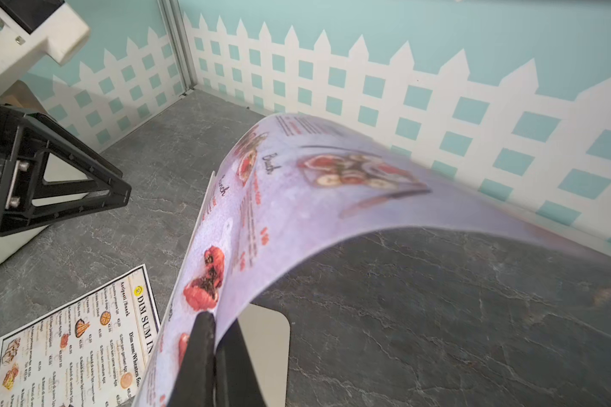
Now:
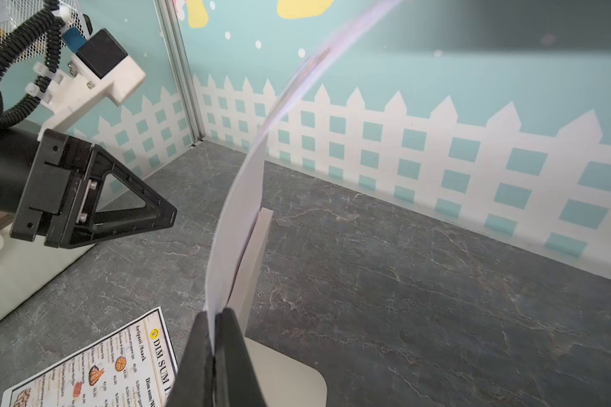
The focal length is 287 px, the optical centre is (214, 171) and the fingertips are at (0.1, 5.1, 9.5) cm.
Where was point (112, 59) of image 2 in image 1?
[44, 8]
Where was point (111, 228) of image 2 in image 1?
[53, 210]
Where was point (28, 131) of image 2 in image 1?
out of view
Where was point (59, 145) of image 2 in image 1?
out of view
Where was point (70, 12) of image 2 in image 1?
out of view
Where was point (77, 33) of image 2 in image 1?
out of view
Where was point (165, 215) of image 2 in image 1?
[117, 193]
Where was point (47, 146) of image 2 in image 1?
out of view
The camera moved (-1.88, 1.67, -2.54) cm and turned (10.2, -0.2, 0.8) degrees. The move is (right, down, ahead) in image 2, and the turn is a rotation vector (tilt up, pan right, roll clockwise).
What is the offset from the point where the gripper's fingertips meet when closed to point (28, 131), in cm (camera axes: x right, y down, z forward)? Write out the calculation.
Match in image 1: out of view, so can't triangulate
Estimated depth ≈ 21.2 cm
Right of the camera ≈ -13.7 cm
Down from the camera ≈ -2.7 cm
From the fingertips = (right, down, depth) - fingertips = (-13.7, -2.7, 21.2) - (0.1, 5.1, 9.5) = (-13.8, -7.8, 11.7) cm
Would the fingertips close on that exact spot? no
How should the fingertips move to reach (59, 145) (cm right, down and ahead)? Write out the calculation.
Match in image 1: out of view, so can't triangulate
Estimated depth ≈ 17.5 cm
Right of the camera ≈ -9.5 cm
Down from the camera ≈ -1.4 cm
From the fingertips = (right, down, depth) - fingertips = (-9.5, -1.4, 17.5) - (0.1, 5.1, 9.5) = (-9.6, -6.5, 8.0) cm
Would the fingertips close on that exact spot? no
